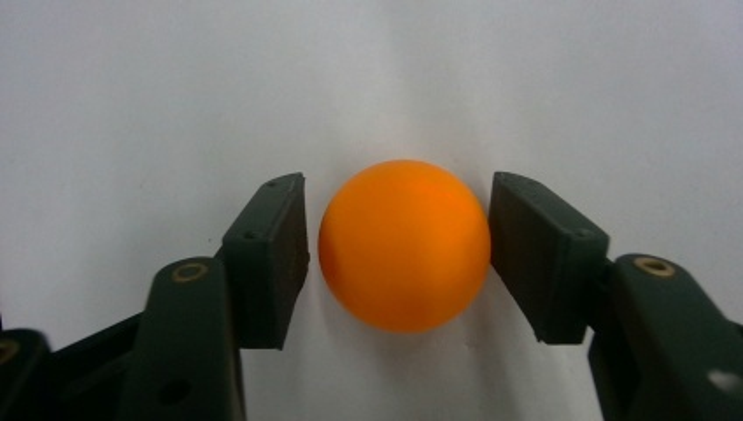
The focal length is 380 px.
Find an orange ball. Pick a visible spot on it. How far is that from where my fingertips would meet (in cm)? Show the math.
Where the fingertips would meet: pixel (401, 232), depth ~ 11.2 cm
Orange ball: pixel (403, 246), depth ~ 7.7 cm
Forward = object depth - fingertip depth = 7.7 - 11.2 = -3.5 cm
Right of the fingertips ~ -0.2 cm
Down from the fingertips ~ 0.1 cm
Straight-line distance = sqrt(forward**2 + right**2 + down**2) = sqrt((-3.5)**2 + (-0.2)**2 + 0.1**2) = 3.5 cm
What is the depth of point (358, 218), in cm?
7.9
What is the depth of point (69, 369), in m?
0.06
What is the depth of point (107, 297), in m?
0.12
